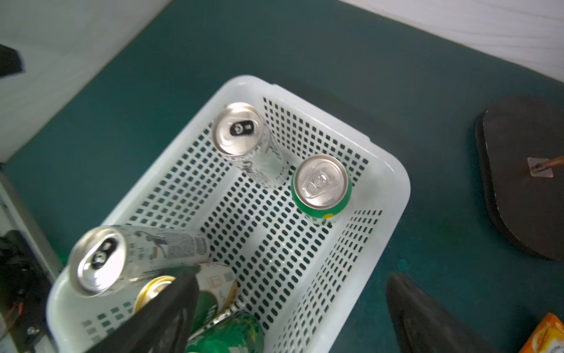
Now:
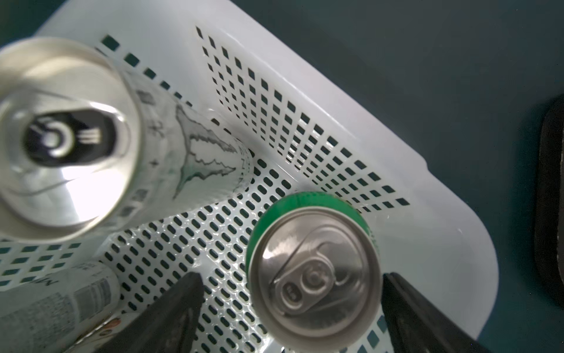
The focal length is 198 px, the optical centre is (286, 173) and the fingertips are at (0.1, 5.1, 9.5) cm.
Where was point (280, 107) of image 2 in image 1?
[302, 126]
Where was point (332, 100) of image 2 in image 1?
[323, 120]
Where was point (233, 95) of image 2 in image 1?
[277, 127]
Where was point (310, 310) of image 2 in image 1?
[320, 194]
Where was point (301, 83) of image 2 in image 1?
[311, 113]
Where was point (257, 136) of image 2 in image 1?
[290, 151]
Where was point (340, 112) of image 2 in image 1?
[327, 124]
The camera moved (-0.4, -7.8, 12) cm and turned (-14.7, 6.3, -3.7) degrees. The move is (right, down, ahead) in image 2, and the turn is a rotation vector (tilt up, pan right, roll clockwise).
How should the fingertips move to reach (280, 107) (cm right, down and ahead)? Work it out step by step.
In image 1: (302, 126)
Lens distortion: small, but non-square pixels can throw off triangulation
Depth by eye ≈ 12.9 cm
Right of the camera ≈ -0.4 cm
Down from the camera ≈ -4.0 cm
Offset = (right, down, depth) − fingertips = (-0.4, -4.0, 12.9) − (0.1, 5.1, 9.5) = (-0.5, -9.1, 3.4) cm
Would closing now pinch that exact spot? no
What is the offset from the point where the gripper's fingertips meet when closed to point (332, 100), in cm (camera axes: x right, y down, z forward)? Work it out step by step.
In image 1: (323, 120)
Lens distortion: small, but non-square pixels can throw off triangulation
Depth by eye ≈ 10.6 cm
Right of the camera ≈ 2.4 cm
Down from the camera ≈ -3.6 cm
Offset = (right, down, depth) − fingertips = (2.4, -3.6, 10.6) − (0.1, 5.1, 9.5) = (2.3, -8.7, 1.1) cm
Would closing now pinch that exact spot? no
